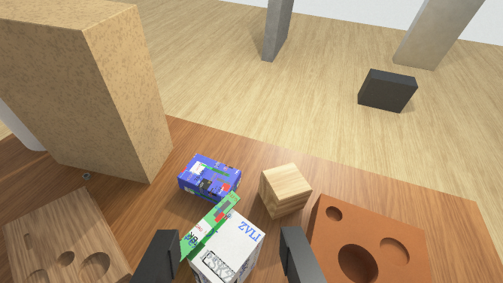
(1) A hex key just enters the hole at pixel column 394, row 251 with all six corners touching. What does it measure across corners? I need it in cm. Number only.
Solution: 3
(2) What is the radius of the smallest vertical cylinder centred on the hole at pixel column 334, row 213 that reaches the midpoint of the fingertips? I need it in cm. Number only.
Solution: 14
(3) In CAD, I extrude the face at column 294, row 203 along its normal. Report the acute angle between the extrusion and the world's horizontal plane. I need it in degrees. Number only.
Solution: 0
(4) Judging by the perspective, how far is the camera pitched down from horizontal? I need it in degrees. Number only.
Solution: 44
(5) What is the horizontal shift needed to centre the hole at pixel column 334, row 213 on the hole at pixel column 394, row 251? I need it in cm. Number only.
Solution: 7
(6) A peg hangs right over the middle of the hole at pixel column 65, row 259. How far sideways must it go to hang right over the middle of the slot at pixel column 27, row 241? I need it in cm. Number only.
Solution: 5
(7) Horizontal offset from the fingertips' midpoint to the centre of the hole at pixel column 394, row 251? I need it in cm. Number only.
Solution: 18
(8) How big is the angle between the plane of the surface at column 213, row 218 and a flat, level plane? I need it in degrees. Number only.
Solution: 20
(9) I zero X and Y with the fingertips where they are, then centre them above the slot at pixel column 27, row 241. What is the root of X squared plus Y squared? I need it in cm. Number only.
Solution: 23
